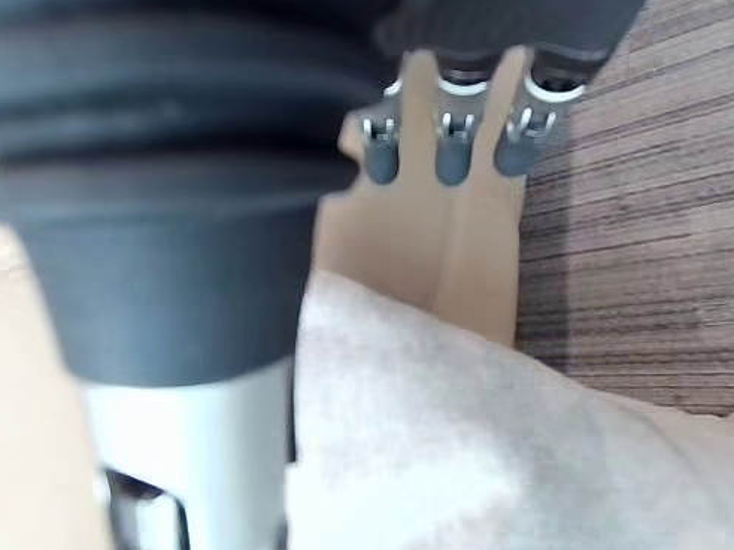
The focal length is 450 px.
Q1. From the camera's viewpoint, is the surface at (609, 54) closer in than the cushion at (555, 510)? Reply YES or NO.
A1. YES

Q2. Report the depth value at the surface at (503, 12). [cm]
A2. Approximately 7.6 centimeters.

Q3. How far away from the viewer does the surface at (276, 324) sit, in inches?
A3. Approximately 2.6 inches.

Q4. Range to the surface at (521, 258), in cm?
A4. Depth: 51.0 centimeters.

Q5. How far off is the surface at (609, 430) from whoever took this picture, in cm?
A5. The camera is 14.6 centimeters from the surface at (609, 430).

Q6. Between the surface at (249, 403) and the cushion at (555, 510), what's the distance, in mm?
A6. ~98 millimeters

